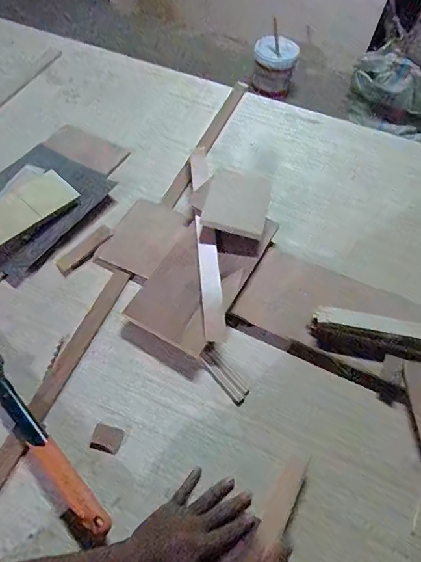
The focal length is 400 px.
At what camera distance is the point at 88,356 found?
2.238 feet

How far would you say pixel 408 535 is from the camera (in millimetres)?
579

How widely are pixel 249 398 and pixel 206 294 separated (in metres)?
0.20

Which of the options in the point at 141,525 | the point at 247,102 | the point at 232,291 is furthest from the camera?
the point at 247,102

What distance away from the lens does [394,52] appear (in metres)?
1.71

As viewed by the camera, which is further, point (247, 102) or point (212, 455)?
point (247, 102)

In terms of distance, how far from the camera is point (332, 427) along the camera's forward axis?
0.65m

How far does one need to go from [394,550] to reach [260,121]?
3.082 feet

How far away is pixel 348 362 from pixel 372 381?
50mm

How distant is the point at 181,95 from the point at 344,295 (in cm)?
81.4

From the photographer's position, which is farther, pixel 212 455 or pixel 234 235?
pixel 234 235

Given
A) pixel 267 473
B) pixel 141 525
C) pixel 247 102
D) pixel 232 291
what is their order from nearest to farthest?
pixel 141 525
pixel 267 473
pixel 232 291
pixel 247 102

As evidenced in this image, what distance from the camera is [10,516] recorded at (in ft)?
1.81

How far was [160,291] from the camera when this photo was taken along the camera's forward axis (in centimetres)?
72.7

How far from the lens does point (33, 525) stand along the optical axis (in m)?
0.55

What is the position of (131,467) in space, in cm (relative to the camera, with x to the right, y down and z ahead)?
(-11.9, 28.1, 59.7)

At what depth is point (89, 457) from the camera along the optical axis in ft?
1.97

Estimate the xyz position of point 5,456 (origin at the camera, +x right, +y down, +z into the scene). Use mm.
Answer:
(-304, 261, 588)

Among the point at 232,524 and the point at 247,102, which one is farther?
the point at 247,102

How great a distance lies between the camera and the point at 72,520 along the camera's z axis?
55.6cm

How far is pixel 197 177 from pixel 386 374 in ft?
1.79

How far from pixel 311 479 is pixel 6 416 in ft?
1.56

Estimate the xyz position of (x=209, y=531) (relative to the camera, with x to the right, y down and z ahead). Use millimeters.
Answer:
(-1, 339, 537)
